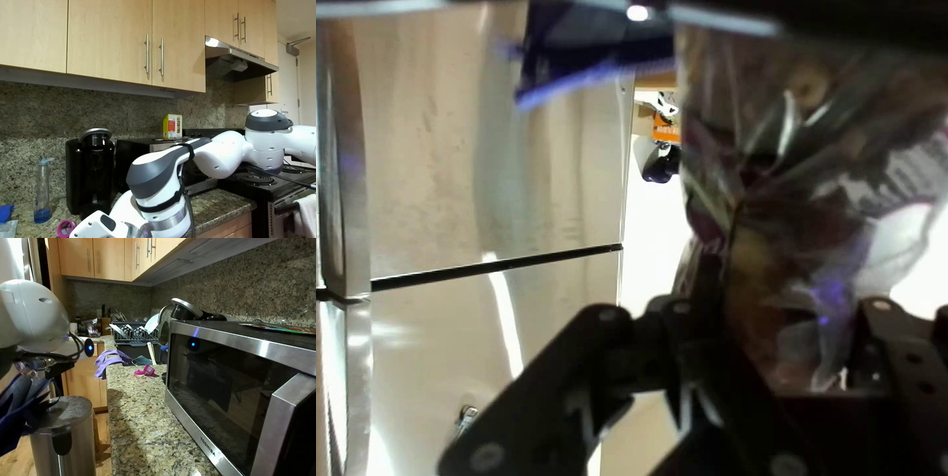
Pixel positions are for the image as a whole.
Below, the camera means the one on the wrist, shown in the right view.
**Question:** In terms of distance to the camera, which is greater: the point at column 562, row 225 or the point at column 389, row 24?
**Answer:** point at column 562, row 225

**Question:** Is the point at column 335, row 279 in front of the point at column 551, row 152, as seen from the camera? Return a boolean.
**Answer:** true

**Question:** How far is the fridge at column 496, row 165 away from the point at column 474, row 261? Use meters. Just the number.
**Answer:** 0.196

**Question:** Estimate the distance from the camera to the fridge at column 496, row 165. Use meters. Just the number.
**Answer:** 0.980

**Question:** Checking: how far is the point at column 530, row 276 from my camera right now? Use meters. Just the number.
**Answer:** 1.113

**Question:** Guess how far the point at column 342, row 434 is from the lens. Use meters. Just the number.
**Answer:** 0.882

